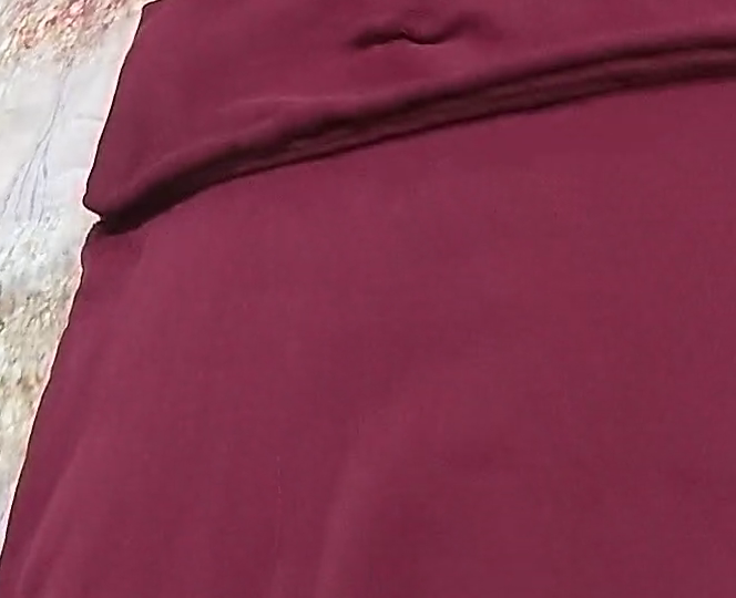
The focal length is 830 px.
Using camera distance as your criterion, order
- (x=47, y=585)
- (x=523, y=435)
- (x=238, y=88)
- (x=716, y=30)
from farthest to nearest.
(x=238, y=88)
(x=47, y=585)
(x=716, y=30)
(x=523, y=435)

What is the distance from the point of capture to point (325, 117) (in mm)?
371

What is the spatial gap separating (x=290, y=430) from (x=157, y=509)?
0.236ft

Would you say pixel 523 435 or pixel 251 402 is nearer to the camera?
pixel 523 435

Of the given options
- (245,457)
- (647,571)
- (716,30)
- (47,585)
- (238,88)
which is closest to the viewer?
(647,571)

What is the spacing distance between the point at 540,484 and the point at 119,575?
18.6cm

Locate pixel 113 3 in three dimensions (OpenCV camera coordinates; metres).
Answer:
(-0.198, -0.223, 0.577)

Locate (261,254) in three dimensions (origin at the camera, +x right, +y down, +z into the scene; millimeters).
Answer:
(-48, -20, 366)

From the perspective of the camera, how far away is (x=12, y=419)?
42.3 cm

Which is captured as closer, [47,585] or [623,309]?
[623,309]

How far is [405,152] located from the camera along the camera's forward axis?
0.347 metres

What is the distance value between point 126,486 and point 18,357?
0.150m

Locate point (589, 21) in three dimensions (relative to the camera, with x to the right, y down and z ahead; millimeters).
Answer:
(83, -115, 316)

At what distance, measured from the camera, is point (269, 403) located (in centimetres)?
31.5

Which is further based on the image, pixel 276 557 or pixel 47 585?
pixel 47 585

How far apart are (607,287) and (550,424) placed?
4.9cm

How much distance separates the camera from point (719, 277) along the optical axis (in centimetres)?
23.4

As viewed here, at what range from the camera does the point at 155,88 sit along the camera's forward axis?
1.531 feet

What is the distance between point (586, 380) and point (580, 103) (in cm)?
12.1

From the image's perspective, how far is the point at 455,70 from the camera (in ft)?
1.130

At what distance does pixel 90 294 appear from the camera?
0.437 metres

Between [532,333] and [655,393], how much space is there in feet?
0.160

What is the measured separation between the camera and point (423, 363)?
0.282 m
